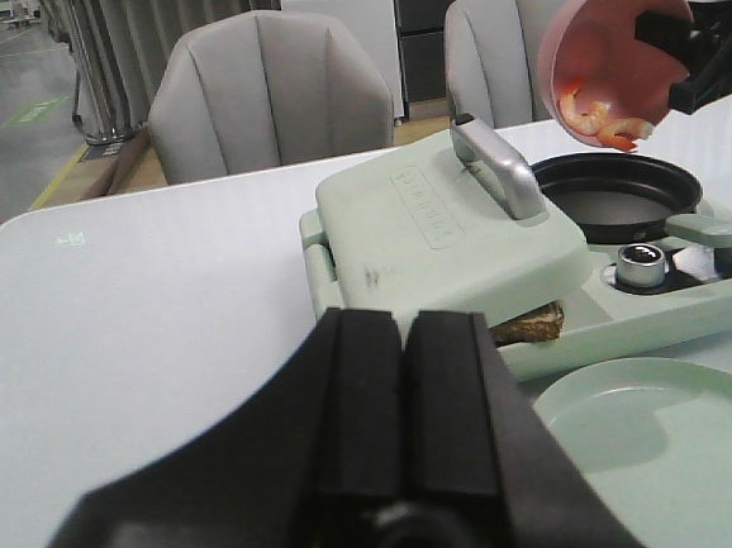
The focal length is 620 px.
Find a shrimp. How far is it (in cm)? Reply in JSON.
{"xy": [621, 133], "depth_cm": 50.0}
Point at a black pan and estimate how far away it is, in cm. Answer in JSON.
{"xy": [621, 196], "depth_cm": 60.3}
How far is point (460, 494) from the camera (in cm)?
7.1
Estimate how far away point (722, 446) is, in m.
0.388
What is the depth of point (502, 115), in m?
1.415
